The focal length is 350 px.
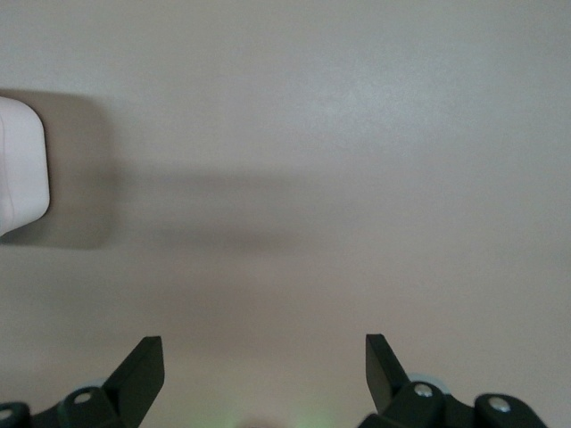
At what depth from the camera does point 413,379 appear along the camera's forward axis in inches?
24.27

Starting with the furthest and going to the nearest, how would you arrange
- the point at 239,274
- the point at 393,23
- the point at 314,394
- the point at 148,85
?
the point at 314,394
the point at 239,274
the point at 148,85
the point at 393,23

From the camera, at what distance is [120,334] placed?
2.074 feet

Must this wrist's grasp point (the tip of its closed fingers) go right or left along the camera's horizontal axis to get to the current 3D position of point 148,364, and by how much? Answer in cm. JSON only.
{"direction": "left", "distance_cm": 4.4}

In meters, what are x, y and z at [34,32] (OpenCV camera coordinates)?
(-0.382, -0.276, 0.517)

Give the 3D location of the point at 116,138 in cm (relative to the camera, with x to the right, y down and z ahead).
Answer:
(-27.3, -12.3, 54.8)

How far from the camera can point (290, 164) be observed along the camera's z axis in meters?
0.542

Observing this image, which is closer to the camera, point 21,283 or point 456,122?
point 456,122

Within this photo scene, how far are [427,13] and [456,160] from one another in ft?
0.698

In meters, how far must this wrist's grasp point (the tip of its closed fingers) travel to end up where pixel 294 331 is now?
0.469

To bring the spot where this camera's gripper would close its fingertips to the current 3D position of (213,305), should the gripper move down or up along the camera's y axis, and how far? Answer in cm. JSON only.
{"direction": "down", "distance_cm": 9.9}

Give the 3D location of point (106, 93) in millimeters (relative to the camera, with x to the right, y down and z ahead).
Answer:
(-281, -190, 532)

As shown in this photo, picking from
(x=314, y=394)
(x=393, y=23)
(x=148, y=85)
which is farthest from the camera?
(x=314, y=394)

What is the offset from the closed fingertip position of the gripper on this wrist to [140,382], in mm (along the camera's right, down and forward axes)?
(-44, 2, -37)

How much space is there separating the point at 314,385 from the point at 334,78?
531 millimetres

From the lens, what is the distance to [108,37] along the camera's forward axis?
1.682 feet

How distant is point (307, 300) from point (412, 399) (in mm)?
503

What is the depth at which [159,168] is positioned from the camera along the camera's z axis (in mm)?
556

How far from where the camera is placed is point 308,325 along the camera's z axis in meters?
0.605

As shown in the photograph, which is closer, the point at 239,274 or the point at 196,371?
the point at 239,274

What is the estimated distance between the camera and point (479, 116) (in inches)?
20.01

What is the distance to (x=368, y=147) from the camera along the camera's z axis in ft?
1.735

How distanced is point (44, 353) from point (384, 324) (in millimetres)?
639

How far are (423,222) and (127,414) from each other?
513 millimetres

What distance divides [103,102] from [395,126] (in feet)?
1.484

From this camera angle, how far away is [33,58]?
0.526m
